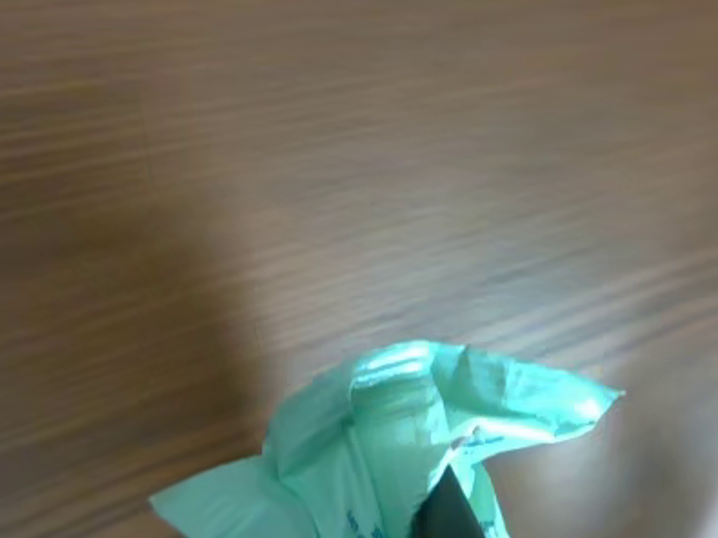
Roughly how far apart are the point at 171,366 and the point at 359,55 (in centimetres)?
8.8

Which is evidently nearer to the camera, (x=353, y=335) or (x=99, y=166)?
(x=99, y=166)

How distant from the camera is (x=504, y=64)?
168 mm

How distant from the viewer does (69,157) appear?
0.123 metres

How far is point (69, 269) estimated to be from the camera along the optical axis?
126mm

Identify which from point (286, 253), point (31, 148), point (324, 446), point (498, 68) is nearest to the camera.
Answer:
point (324, 446)

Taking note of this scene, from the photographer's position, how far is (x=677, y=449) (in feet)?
0.764

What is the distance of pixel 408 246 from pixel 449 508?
0.094 m

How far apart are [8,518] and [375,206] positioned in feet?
0.362

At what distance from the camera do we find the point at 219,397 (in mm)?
144

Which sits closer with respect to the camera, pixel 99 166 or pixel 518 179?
pixel 99 166

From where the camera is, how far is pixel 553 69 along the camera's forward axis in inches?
6.92

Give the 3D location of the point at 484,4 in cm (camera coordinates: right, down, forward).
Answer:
(3.5, -7.3, 16.2)

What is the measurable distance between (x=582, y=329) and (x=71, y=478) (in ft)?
0.514

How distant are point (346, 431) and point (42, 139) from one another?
0.284 feet

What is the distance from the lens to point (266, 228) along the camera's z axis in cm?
14.4

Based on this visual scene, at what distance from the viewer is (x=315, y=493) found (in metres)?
0.082

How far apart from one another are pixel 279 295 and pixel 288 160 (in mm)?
33

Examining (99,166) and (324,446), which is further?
(99,166)

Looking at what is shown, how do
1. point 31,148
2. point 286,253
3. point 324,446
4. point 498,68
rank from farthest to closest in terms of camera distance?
point 498,68
point 286,253
point 31,148
point 324,446

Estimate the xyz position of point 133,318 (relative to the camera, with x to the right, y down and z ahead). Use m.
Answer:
(-0.050, 0.011, 0.133)

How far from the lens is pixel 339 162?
0.491ft

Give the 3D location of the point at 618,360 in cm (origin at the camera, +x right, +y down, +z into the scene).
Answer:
(9.3, 3.3, 20.8)
